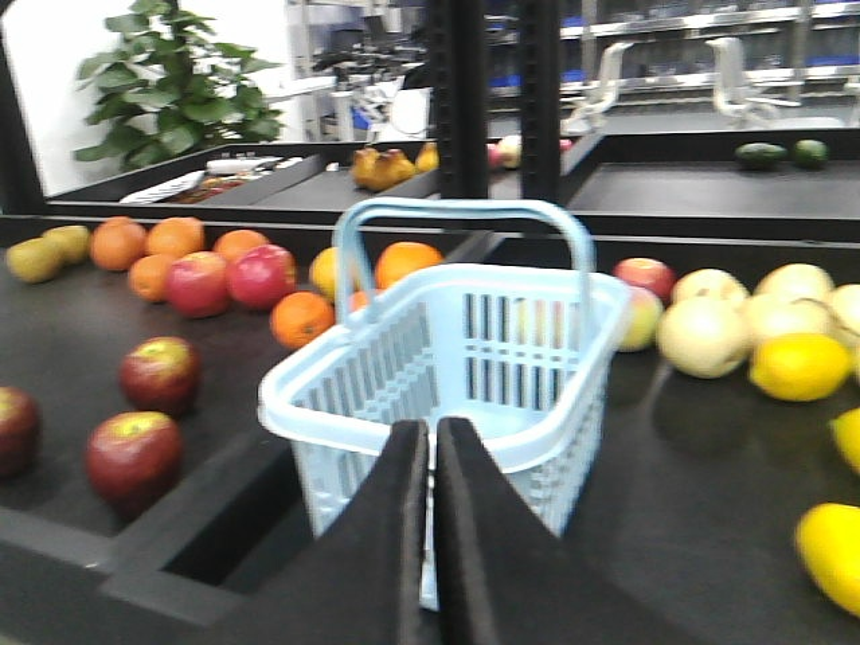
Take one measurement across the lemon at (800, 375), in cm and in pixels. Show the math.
Actual span ≈ 6.4 cm
Edges: (800, 332), (800, 401)
Span in the image = 401 - 332 = 69 px
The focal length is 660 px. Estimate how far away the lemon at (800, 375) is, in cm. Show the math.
Distance from the camera = focal length * actual span / span in the image = 660 * 6.4 / 69 = 61.2 cm
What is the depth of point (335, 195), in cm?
165.7
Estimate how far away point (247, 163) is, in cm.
191.0
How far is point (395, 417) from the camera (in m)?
0.577
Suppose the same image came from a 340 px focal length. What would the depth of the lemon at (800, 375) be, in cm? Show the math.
Distance from the camera = focal length * actual span / span in the image = 340 * 6.4 / 69 = 31.5 cm
